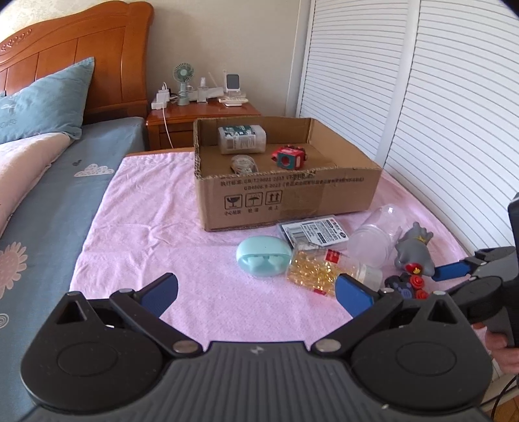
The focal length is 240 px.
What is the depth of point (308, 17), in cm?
96.5
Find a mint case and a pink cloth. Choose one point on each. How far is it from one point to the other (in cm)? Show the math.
Mint case: pixel (262, 255), depth ≈ 24.6 cm
Pink cloth: pixel (146, 211), depth ≈ 31.7 cm
Gap in the image plane ≈ 17.0 cm
Depth gap = 31.7 - 24.6 = 7.1 cm
Total distance = √(gap in the image plane² + depth gap²) = √(17.0² + 7.1²) = 18.4 cm
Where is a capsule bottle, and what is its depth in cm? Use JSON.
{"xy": [320, 266], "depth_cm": 21.3}
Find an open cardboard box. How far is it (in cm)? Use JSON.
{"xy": [285, 198], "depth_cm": 28.9}
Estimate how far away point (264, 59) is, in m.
1.128
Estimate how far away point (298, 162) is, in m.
0.386
